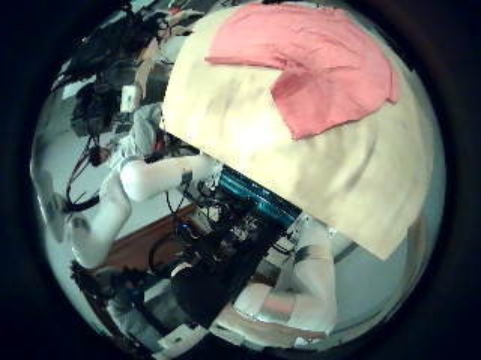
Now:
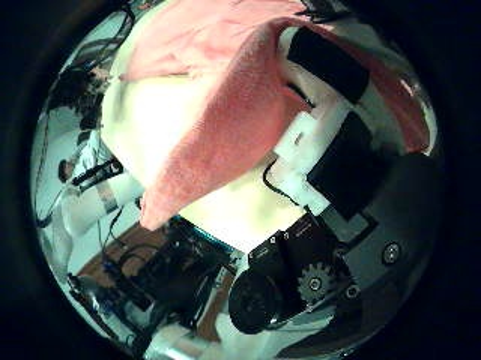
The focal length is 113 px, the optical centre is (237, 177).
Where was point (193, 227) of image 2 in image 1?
[256, 204]
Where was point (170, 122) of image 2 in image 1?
[273, 116]
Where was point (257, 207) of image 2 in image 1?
[327, 172]
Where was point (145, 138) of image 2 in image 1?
[241, 125]
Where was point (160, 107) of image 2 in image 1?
[263, 105]
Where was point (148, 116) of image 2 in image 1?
[248, 109]
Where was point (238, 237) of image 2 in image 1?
[309, 198]
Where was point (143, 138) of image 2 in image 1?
[239, 125]
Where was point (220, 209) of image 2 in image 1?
[302, 175]
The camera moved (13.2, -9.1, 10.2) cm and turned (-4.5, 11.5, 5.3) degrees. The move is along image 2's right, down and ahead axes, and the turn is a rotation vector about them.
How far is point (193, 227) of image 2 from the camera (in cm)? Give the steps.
Same point in image 1: (256, 204)
Lens distortion: too large to triangulate
Estimated depth ≈ 31.7 cm
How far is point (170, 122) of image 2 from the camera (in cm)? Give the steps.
Same point in image 1: (273, 116)
Lens distortion: too large to triangulate
Estimated depth ≈ 15.4 cm
